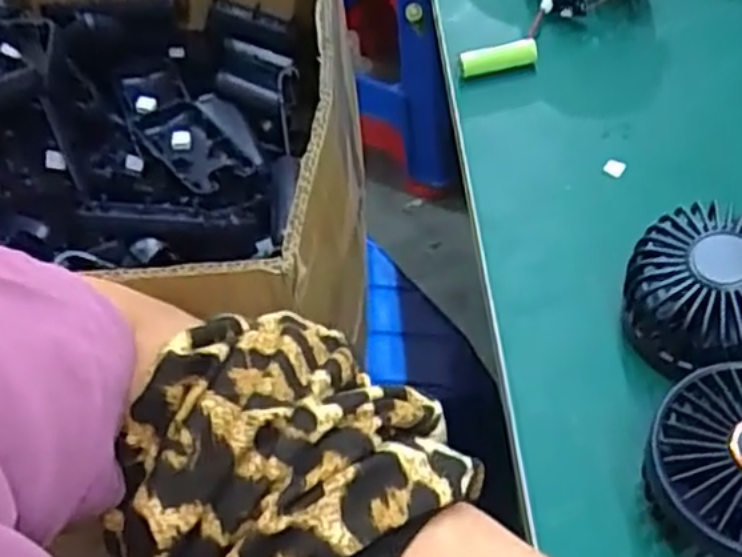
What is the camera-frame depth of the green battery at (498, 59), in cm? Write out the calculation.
Opposite edges: (459, 67), (537, 51)
Real size parallel to the image plane ~ 5.1 cm
Size in pixels = sqrt((537 - 459)**2 + (67 - 51)**2) = 80 px
Focal length ~ 820 px
Depth = focal length * real size / size in pixels = 820 * 5.1 / 80 = 52.3 cm
